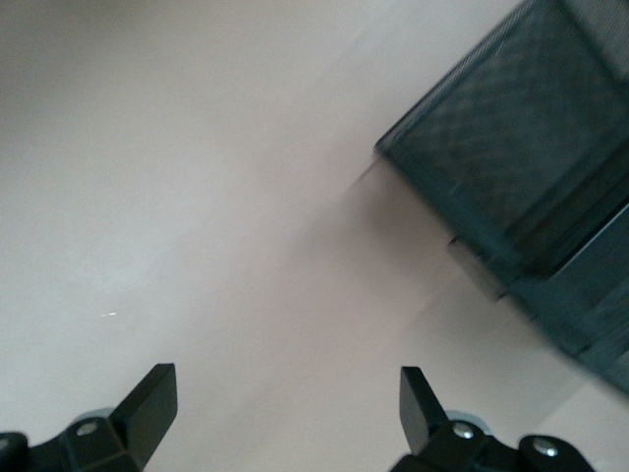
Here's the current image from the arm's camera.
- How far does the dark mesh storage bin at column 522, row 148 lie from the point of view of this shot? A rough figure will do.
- Approx. 41 centimetres
